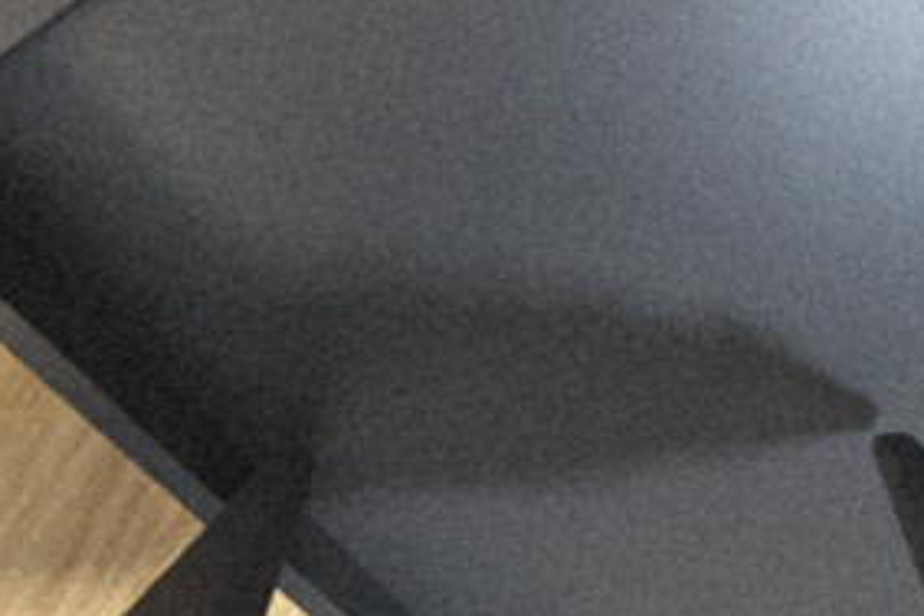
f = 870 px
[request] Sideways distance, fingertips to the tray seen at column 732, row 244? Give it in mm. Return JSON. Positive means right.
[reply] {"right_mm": 15}
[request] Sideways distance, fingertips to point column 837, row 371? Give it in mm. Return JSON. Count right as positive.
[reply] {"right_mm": 30}
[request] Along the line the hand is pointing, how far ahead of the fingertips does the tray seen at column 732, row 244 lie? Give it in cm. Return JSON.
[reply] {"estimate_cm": 0.5}
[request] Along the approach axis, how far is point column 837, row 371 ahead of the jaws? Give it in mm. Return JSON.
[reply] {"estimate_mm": 5}
